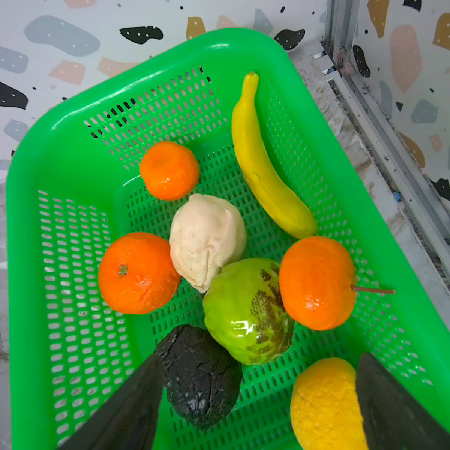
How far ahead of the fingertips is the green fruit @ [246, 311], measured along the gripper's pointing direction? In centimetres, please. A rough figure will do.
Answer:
approximately 7 cm
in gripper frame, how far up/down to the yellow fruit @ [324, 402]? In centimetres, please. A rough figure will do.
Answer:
9 cm down
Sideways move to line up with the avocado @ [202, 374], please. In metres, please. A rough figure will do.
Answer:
0.04 m left
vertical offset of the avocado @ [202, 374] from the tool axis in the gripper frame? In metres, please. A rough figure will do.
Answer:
0.09 m down
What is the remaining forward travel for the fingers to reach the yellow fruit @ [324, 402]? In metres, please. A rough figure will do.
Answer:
approximately 0.04 m
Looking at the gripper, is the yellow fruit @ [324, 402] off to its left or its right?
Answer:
right
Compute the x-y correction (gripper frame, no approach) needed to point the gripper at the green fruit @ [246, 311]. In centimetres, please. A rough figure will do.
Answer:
1 cm left, then 4 cm down
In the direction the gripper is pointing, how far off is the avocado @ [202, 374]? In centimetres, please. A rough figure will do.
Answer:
approximately 6 cm
